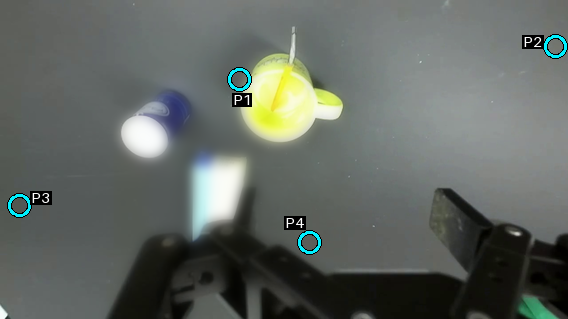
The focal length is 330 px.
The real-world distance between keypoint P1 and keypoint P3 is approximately 45cm.
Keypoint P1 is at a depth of 45cm.
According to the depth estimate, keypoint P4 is 60cm from the camera.
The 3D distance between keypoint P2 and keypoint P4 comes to 46cm.
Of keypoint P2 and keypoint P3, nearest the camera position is keypoint P2.
